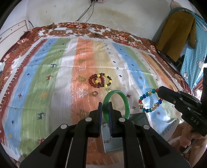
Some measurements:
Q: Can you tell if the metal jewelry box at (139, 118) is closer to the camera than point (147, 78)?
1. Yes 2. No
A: 1. Yes
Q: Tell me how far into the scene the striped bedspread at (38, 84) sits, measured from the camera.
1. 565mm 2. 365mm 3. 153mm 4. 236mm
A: 4. 236mm
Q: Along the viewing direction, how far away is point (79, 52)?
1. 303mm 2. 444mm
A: 2. 444mm
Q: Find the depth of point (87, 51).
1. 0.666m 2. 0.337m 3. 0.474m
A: 3. 0.474m
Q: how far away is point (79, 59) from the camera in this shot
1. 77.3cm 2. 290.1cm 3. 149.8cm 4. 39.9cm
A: 4. 39.9cm
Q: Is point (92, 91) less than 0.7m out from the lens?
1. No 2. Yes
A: 2. Yes
